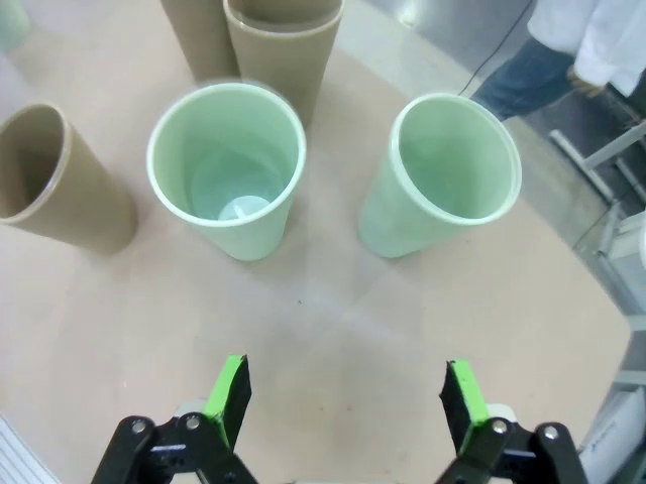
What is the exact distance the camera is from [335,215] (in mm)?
354

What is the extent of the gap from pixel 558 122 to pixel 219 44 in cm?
185.5

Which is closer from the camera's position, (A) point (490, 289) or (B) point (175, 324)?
(B) point (175, 324)

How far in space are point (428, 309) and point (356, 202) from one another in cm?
12.9

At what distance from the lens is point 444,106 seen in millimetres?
212

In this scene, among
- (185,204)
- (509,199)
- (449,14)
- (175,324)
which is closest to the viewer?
(509,199)

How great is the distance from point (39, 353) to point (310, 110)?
38.2 cm

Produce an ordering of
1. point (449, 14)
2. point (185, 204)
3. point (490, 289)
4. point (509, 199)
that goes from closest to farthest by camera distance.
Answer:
point (509, 199), point (185, 204), point (490, 289), point (449, 14)

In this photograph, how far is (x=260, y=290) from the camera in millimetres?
334

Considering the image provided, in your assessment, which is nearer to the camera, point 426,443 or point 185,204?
point 185,204

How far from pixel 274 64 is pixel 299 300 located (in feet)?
0.681

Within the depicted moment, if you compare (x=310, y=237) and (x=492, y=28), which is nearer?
(x=310, y=237)

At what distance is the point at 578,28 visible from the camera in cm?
53.1

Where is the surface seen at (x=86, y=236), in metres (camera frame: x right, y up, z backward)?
(-0.190, 0.015, -0.247)

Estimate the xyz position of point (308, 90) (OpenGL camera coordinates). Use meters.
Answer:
(-0.013, 0.139, -0.283)

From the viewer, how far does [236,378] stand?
11.7cm

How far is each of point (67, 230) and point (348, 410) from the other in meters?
0.288

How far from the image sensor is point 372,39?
56.65 inches

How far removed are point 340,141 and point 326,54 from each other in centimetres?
12.7

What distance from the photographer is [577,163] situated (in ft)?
4.771

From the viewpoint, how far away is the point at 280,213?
205mm

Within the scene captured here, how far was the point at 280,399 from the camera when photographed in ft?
1.045

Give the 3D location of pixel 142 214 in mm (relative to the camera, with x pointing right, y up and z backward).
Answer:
(-182, 41, -332)
